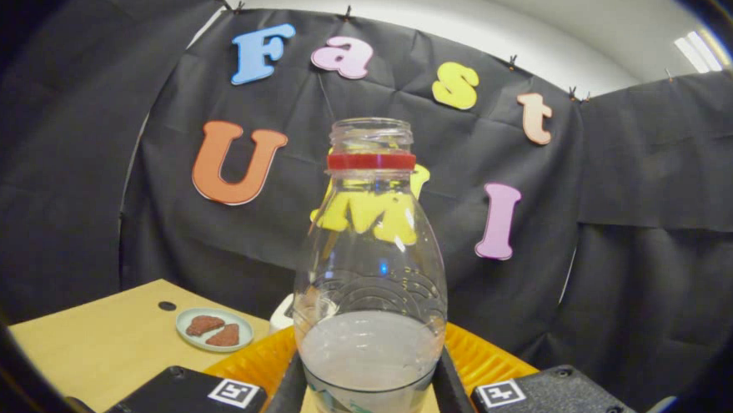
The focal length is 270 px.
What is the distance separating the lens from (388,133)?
9.0 centimetres

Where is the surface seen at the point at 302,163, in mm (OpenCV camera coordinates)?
(-209, -163, 866)

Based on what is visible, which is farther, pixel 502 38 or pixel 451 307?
pixel 502 38

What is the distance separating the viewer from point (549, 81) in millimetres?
1056

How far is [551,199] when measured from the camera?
3.029 feet

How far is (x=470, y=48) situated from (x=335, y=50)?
24.59 inches

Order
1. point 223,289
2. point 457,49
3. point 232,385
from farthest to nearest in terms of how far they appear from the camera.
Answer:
point 457,49, point 223,289, point 232,385

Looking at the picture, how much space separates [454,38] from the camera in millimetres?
1051

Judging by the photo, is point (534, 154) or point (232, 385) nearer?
point (232, 385)

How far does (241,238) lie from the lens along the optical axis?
810mm

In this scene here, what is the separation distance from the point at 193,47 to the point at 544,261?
6.123 ft

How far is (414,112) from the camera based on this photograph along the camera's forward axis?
0.932 meters

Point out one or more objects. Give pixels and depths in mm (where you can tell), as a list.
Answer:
- wooden table (103,337)
- ridged orange coaster (488,362): 86 mm
- clear plastic bottle (370,271)
- small pale green dish (215,329): 542 mm

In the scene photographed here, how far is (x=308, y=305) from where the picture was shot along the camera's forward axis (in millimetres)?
92

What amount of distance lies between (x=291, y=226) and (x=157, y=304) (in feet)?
1.683

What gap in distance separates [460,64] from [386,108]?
18.14 inches

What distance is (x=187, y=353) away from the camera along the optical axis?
0.416 m

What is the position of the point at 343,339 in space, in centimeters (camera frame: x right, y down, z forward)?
(-0.8, 5.3, 8.5)
